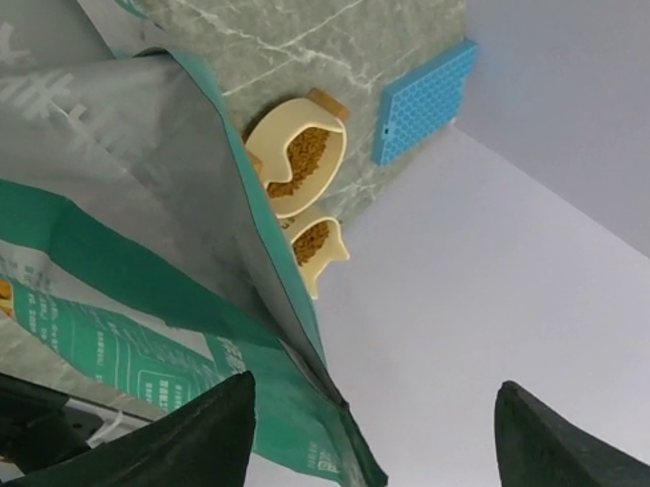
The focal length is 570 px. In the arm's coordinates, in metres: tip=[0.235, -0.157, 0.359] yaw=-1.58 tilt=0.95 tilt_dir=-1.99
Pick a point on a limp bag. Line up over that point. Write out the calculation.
Limp bag: at (39, 132)
Spot straight below the gripper: (97, 166)
Offset right in the image ≈ -0.004 m
Offset up in the image ≈ 0.005 m
Image right, in the arm's axes = (cos(yaw), sin(yaw)) = (cos(-1.58), sin(-1.58)) = (-0.009, -1.000)
Image up, in the arm's axes = (-sin(yaw), cos(yaw)) = (1.000, -0.009)
Move = offset right × image right + offset up × image up = -0.004 × (-0.009, -1.000) + 0.005 × (1.000, -0.009) = (0.005, 0.004) m
Goal = tip + move = (0.235, -0.157) + (0.005, 0.004) = (0.240, -0.153) m
Length of the move = √(0.005² + 0.004²) = 0.006 m
Already lined up (within 0.02 m)? 0.006 < 0.02, so yes
